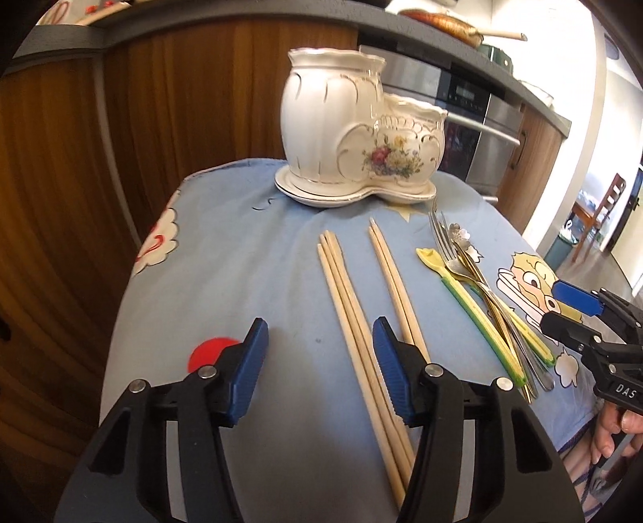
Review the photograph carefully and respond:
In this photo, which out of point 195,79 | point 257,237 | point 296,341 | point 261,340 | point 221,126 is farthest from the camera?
point 221,126

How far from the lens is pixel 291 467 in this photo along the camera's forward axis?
83mm

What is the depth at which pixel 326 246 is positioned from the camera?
0.635ft

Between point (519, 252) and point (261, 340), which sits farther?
point (519, 252)

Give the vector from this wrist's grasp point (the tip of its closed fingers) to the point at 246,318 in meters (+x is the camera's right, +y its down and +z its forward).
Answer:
(-0.042, -0.003, 0.009)

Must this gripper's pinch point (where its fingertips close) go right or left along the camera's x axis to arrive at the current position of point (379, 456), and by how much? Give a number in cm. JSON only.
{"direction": "right", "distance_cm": 2.9}

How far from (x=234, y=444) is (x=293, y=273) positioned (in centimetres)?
11.5

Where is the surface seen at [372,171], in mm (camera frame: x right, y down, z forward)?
(52, -89, 222)

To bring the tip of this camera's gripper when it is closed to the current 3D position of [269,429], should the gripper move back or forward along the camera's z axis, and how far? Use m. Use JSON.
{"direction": "back", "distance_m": 0.035}

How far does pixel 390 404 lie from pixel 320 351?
0.158ft

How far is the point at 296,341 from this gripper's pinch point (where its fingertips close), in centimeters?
1.5

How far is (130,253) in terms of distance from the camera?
1.387 ft

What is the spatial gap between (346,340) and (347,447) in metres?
0.061

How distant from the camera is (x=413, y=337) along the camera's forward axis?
13.8 cm

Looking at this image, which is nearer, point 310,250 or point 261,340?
point 261,340

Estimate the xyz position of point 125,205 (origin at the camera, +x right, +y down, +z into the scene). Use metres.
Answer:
(-0.400, -0.120, 0.387)

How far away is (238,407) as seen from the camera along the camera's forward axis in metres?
0.067

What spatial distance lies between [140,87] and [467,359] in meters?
0.553

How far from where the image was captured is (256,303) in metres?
0.148

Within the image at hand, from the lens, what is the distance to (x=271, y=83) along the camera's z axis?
33.7 centimetres

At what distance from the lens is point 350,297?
0.520 feet

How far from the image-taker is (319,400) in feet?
0.358

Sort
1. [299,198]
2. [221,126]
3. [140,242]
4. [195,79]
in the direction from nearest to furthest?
[299,198] < [195,79] < [221,126] < [140,242]

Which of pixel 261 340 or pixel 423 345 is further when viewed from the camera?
pixel 423 345

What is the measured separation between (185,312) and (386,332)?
0.116m

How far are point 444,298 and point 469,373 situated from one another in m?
0.061

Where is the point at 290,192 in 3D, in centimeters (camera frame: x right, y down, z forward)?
(-2.5, -6.5, 22.0)
